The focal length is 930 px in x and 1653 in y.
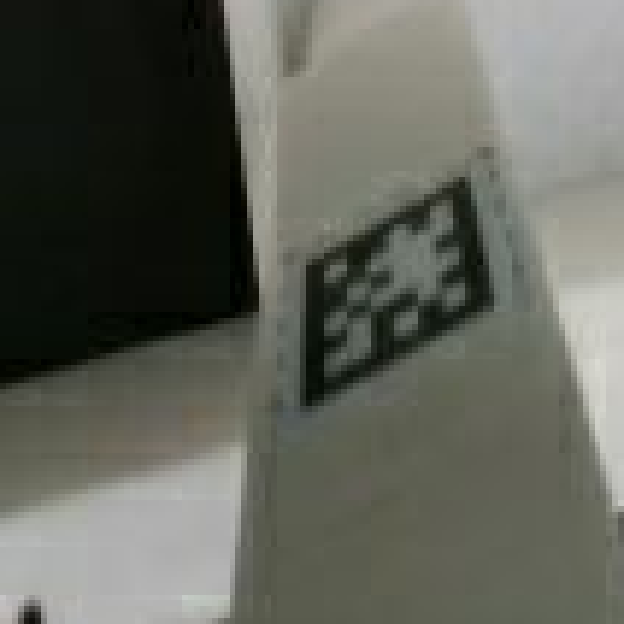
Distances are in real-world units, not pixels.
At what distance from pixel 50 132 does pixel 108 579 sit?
0.165 ft

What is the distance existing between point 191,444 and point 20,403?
42 millimetres

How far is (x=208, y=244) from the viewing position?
0.627 ft

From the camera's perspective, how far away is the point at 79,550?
17.6cm

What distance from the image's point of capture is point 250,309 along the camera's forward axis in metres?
0.20

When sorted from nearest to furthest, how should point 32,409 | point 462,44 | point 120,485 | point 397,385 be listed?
point 397,385 < point 462,44 < point 120,485 < point 32,409

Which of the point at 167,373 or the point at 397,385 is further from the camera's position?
the point at 167,373

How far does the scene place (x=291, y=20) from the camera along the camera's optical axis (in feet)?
0.58

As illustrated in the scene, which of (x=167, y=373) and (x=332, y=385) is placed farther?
(x=167, y=373)

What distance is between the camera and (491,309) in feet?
0.32

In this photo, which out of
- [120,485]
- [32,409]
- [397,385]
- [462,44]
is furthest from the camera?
[32,409]

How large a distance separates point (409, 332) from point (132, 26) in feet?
0.32

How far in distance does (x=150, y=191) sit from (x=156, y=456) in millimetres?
32

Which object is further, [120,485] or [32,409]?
[32,409]

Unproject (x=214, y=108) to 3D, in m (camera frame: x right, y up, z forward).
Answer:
(-0.019, 0.023, 0.184)

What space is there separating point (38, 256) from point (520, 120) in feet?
0.32

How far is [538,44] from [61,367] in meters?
0.10

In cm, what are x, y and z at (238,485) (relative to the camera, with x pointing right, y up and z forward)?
(-1.3, -1.8, 17.3)

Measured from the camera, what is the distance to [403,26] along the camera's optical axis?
149mm

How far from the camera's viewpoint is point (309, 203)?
4.92 inches

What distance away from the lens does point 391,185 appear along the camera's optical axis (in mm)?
120

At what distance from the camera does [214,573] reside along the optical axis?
0.581ft

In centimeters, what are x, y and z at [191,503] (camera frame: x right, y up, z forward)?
(-2.2, -2.0, 17.4)
